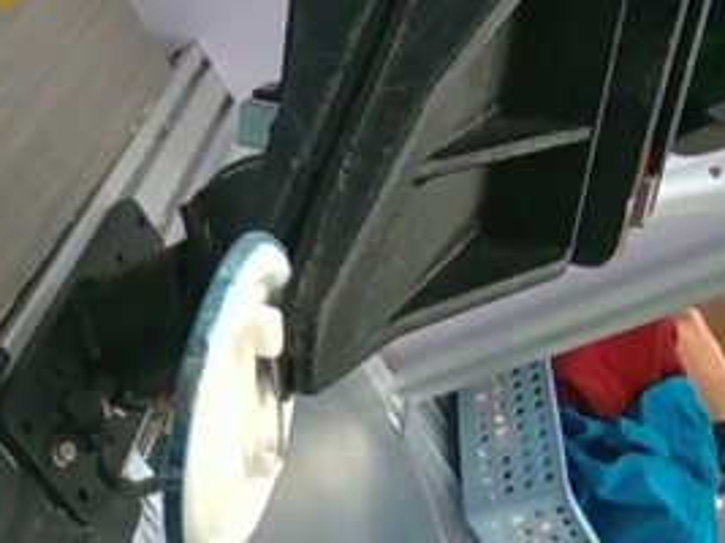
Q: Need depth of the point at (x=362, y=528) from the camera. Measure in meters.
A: Maybe 0.759 m.
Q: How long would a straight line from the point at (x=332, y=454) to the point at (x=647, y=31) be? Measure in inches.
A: Estimated: 23.0 in.
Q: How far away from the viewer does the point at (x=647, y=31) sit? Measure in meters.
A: Its depth is about 0.204 m.
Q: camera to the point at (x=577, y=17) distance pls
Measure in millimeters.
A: The depth is 199 mm.
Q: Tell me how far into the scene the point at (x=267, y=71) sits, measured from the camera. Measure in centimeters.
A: Around 82.5 cm.
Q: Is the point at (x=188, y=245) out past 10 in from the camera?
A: Yep
